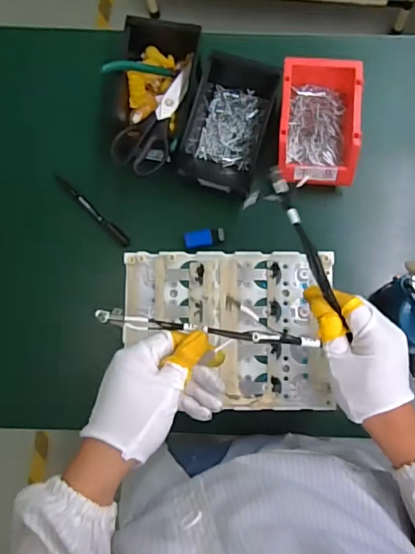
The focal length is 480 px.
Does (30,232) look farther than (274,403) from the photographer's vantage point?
Yes

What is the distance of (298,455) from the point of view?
45.9 centimetres

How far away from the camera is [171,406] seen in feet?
1.283

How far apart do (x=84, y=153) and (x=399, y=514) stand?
703 millimetres

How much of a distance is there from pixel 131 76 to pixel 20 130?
198 mm

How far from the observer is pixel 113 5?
178.4 centimetres

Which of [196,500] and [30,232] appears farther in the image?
[30,232]

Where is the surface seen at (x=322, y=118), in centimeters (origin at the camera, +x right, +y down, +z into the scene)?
(17.0, -22.1, 70.8)

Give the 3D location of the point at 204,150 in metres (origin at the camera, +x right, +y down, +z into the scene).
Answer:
(0.001, -0.182, 0.746)

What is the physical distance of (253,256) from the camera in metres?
0.561

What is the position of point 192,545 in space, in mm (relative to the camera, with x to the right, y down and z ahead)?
(-9, 196, 334)

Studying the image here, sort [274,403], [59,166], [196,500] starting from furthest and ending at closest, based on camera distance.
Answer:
[59,166]
[274,403]
[196,500]

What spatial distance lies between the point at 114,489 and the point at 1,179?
57.4 centimetres

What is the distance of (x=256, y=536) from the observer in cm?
31.8

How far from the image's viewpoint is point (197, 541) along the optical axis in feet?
1.107

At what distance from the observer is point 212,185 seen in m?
0.715

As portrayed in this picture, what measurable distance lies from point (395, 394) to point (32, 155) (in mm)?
658

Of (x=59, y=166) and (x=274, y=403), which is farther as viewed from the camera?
(x=59, y=166)

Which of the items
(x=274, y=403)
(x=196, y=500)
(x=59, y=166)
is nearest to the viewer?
(x=196, y=500)

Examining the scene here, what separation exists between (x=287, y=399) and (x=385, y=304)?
221 millimetres

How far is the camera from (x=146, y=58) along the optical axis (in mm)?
748

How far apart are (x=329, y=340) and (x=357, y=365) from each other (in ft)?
0.115

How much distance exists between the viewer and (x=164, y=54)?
30.08 inches
